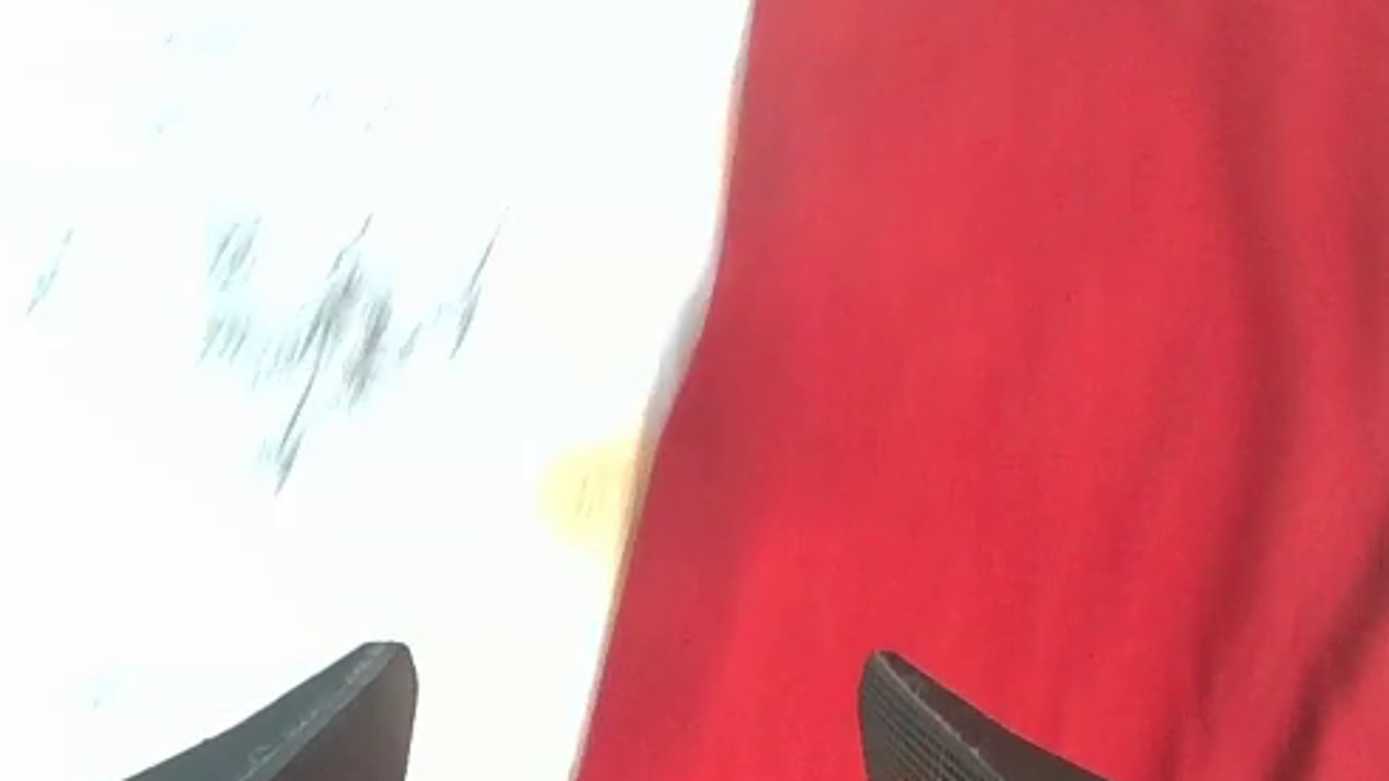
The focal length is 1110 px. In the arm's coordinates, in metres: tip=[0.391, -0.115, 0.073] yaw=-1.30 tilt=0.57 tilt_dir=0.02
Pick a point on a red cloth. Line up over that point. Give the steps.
Red cloth: at (1127, 380)
Going straight down, the gripper lands at: (582, 540)
Gap right in the picture ≈ 0.097 m
Gap up in the picture ≈ 0.029 m
Picture right, in the arm's axes = (cos(yaw), sin(yaw)) = (cos(-1.30), sin(-1.30)) = (0.267, -0.964)
Picture up, in the arm's axes = (-sin(yaw), cos(yaw)) = (0.964, 0.267)
Move = gap right × picture right + gap up × picture up = 0.097 × (0.267, -0.964) + 0.029 × (0.964, 0.267) = (0.054, -0.086) m
Target = tip + move = (0.391, -0.115) + (0.054, -0.086) = (0.445, -0.201) m
Length of the move = √(0.054² + (-0.086)²) = 0.102 m
Already lined up (within 0.02 m)? 0.102 ≥ 0.02, so no
